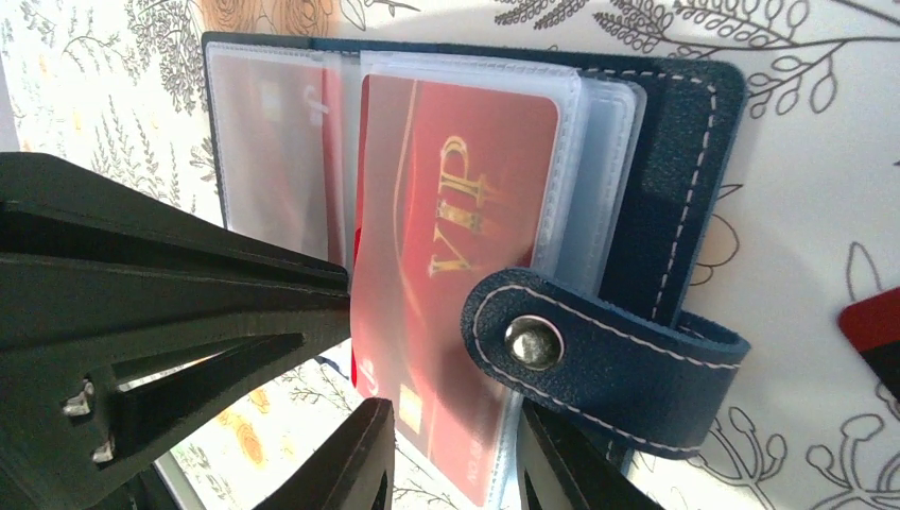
Which way would a fan aimed from the red vip card at (457, 140) at the navy snap strap at (639, 377) push the air, left or right as seen by the camera? Answer: Right.
From the camera's view, which side of the navy snap strap at (639, 377) faces away from the red vip card at (457, 140), right or left, so a sideways reach there won't hit the red vip card at (457, 140)? Answer: Right.
Working up from the photo's lower edge, would the navy snap strap at (639, 377) be met sooner than the red vip card at (457, 140)? Answer: Yes.
